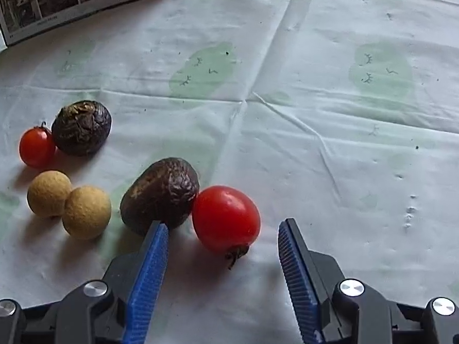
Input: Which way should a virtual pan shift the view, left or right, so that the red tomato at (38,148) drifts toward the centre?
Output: Left
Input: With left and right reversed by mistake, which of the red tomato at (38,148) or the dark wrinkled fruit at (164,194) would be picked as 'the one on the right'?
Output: The red tomato
